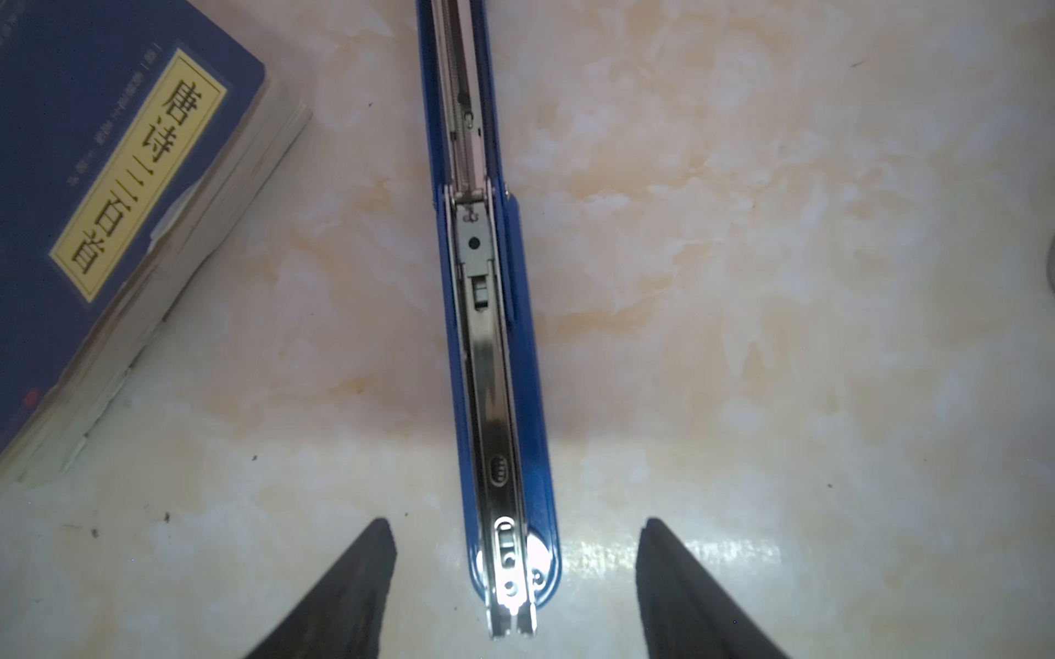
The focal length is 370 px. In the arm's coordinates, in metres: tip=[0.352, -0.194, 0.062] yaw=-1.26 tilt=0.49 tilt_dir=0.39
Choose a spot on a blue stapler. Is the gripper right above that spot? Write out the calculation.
Blue stapler: pixel (490, 366)
Where the gripper would land: (514, 493)
Gap right in the image ~ -0.007 m
Gap up in the image ~ 0.040 m
Image right, in the arm's axes = (cos(yaw), sin(yaw)) = (cos(-1.26), sin(-1.26)) = (0.306, -0.952)
Image up, in the arm's axes = (-sin(yaw), cos(yaw)) = (0.952, 0.306)
Move = gap right * image right + gap up * image up = -0.007 * (0.306, -0.952) + 0.040 * (0.952, 0.306) = (0.036, 0.019) m
New position = tip + move = (0.352, -0.194) + (0.036, 0.019) = (0.388, -0.175) m
Length of the move = sqrt(0.036**2 + 0.019**2) = 0.041 m
Lined up (within 0.02 m)? 0.041 >= 0.02, so no
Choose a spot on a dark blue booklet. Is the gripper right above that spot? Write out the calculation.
Dark blue booklet: pixel (84, 228)
Where the gripper would land: (514, 493)
Gap right in the image ~ -0.165 m
Gap up in the image ~ 0.089 m
Image right, in the arm's axes = (cos(yaw), sin(yaw)) = (cos(-1.26), sin(-1.26)) = (0.306, -0.952)
Image up, in the arm's axes = (-sin(yaw), cos(yaw)) = (0.952, 0.306)
Move = gap right * image right + gap up * image up = -0.165 * (0.306, -0.952) + 0.089 * (0.952, 0.306) = (0.034, 0.184) m
New position = tip + move = (0.352, -0.194) + (0.034, 0.184) = (0.386, -0.010) m
Length of the move = sqrt(0.034**2 + 0.184**2) = 0.187 m
Lined up (within 0.02 m)? 0.187 >= 0.02, so no
